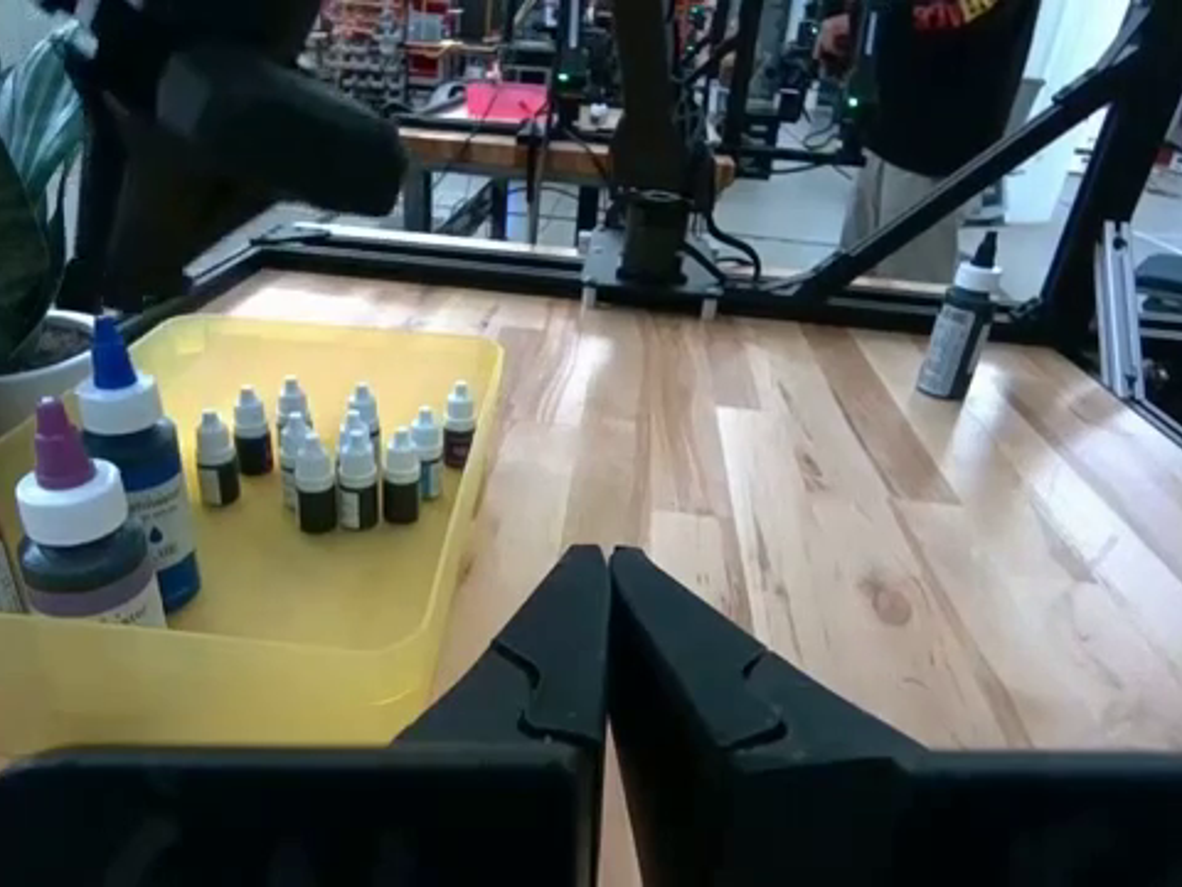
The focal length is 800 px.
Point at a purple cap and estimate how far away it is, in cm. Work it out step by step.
Position in the image: (62, 469)
Opposite edges: (37, 412), (71, 486)
Size in the image = sqrt((71 - 37)**2 + (486 - 412)**2) = 81 px
True size ~ 2.2 cm
Depth = focal length * true size / size in the image = 800 * 2.2 / 81 = 21.7 cm
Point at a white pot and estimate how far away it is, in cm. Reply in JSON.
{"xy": [13, 392], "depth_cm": 34.1}
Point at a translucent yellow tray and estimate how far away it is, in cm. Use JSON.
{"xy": [294, 661], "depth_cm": 21.7}
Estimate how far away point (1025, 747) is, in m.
0.291
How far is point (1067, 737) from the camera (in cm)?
29.6
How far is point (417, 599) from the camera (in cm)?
34.5
